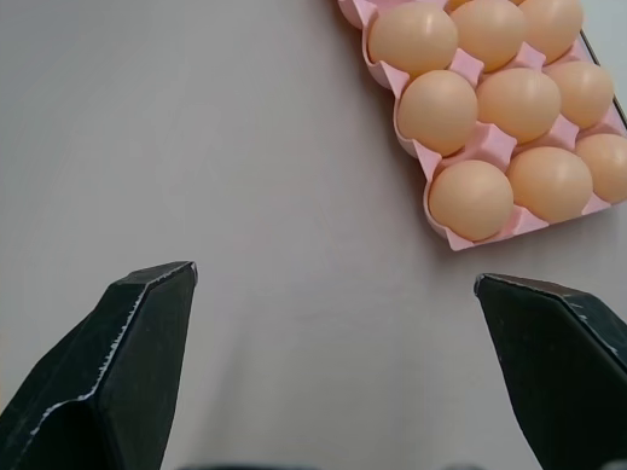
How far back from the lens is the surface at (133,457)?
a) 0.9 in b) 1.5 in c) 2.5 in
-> c
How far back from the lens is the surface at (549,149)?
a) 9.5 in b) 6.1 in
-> a
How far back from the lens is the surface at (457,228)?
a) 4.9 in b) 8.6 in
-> b
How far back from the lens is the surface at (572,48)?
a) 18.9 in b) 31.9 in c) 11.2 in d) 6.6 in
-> c
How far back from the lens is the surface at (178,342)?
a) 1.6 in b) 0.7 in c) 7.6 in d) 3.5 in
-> d
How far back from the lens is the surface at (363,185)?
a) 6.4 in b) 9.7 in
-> b
